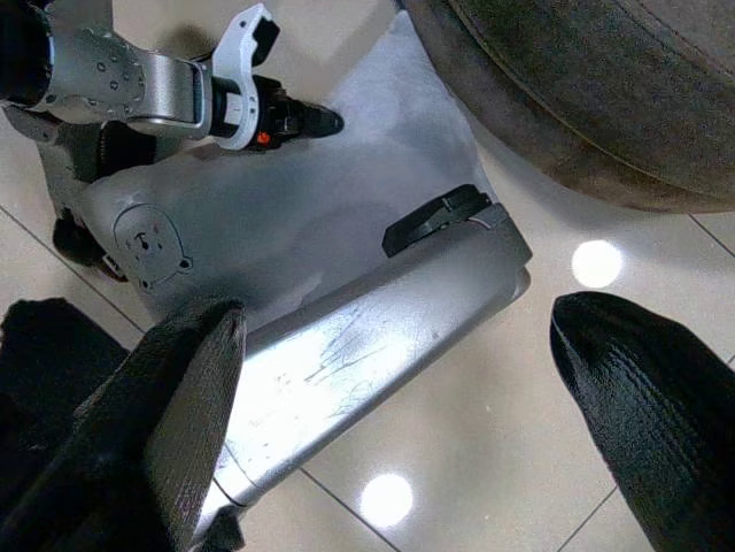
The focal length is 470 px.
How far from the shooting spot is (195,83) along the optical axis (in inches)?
14.50

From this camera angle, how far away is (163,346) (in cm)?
7.2

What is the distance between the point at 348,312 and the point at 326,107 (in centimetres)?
33.5

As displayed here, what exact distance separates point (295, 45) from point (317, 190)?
0.755 feet

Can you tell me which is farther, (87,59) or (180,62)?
(180,62)

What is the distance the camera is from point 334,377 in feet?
0.67

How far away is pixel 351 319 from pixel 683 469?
0.523ft

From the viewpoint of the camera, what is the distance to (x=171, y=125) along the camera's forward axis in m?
0.36

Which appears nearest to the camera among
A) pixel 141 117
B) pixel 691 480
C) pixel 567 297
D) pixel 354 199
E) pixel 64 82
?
pixel 691 480

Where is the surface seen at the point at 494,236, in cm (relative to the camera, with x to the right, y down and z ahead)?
(7.4, -1.8, 27.4)

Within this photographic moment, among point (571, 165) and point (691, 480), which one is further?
point (571, 165)

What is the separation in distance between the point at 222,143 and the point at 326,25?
0.26 meters

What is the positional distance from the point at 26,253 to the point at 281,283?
38.8cm

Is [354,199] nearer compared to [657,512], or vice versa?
[657,512]

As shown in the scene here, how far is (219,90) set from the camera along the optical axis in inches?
15.33

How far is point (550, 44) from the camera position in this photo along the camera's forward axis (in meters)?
0.32

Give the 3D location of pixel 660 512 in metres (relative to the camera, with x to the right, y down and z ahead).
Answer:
(0.044, 0.037, 0.070)

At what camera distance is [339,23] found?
581mm

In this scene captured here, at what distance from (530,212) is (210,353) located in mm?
581

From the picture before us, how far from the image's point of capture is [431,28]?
518 millimetres

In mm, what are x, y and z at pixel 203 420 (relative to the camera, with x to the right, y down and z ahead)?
(-27, 25, 76)

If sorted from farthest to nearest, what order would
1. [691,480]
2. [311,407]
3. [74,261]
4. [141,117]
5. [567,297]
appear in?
[74,261] → [141,117] → [311,407] → [567,297] → [691,480]

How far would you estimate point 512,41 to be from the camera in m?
0.36
